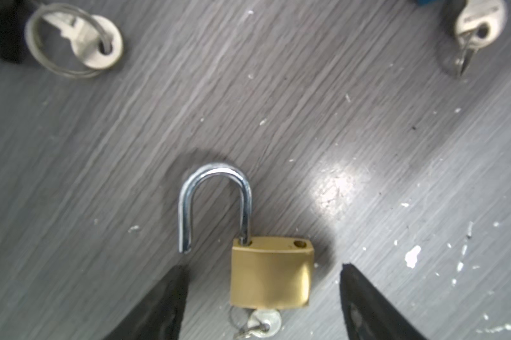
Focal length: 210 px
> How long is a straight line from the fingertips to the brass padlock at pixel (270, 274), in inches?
0.3 inches in a straight line.
